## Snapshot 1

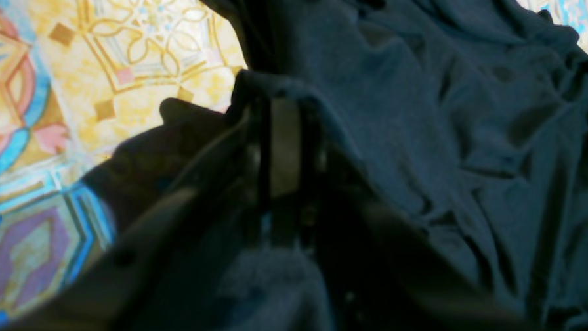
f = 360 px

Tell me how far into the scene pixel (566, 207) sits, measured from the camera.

About 14.0 inches.

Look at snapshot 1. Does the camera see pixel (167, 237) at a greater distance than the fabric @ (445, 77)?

Nope.

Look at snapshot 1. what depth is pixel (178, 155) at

The depth is 6.0 inches.

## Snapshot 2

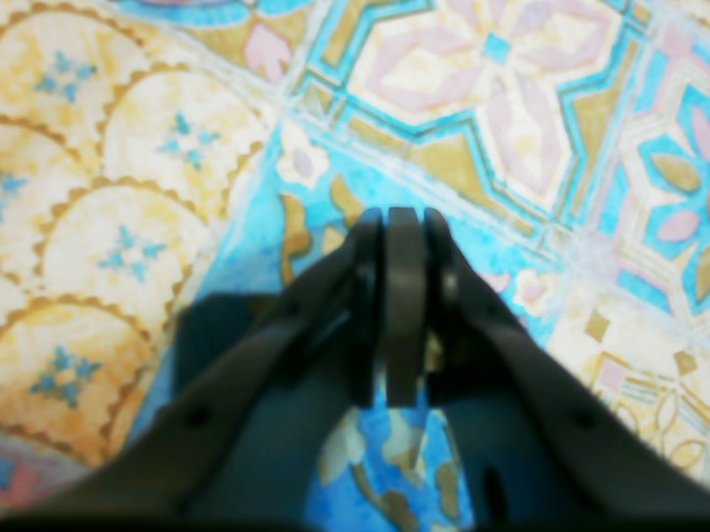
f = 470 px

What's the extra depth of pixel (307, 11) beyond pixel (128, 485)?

The gap is 3.5 inches.

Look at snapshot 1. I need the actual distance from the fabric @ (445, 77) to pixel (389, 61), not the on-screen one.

3.1 inches

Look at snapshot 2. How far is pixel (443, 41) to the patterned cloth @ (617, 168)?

About 3.0 inches, straight-line.

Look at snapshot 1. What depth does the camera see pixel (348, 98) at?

It's 7.5 inches away.

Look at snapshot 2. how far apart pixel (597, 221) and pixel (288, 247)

Close to 4.2 inches.

